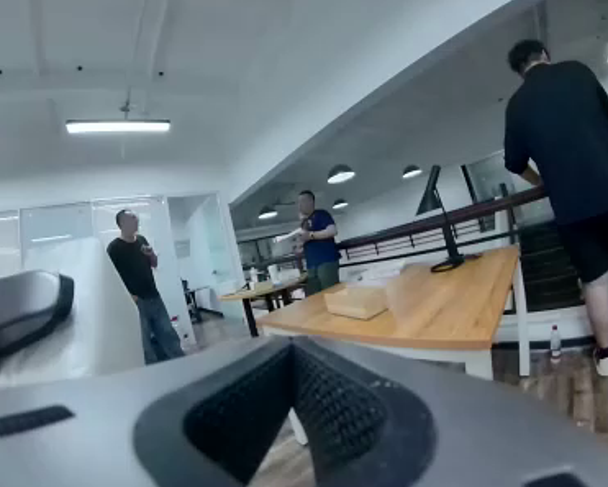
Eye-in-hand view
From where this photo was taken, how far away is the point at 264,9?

215 cm

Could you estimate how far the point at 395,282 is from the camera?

118 cm

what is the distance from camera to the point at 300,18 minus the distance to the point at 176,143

-149 cm

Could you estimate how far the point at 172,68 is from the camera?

254 cm

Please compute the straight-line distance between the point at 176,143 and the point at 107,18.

224 cm

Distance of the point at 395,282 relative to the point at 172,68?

358 cm

